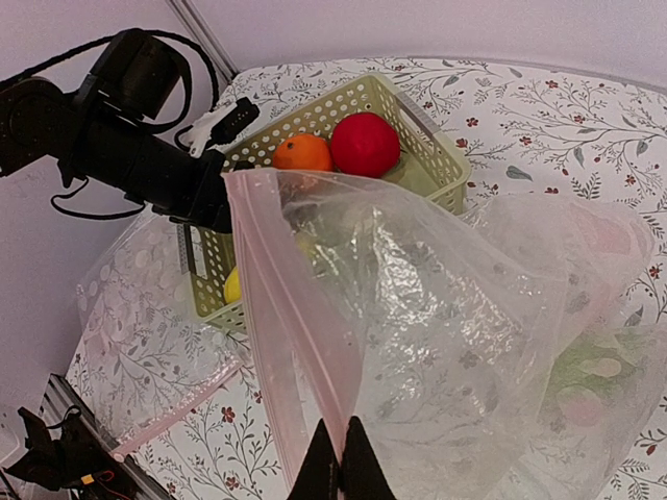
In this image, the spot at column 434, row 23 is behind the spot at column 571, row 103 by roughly 87 millimeters.
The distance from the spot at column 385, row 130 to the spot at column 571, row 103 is 269 millimeters.
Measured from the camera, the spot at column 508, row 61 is 453 millimeters away.
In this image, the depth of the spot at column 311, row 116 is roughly 417 millimeters.
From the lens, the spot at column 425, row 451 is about 261 millimeters away.
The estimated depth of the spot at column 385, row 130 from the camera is 368 millimeters.
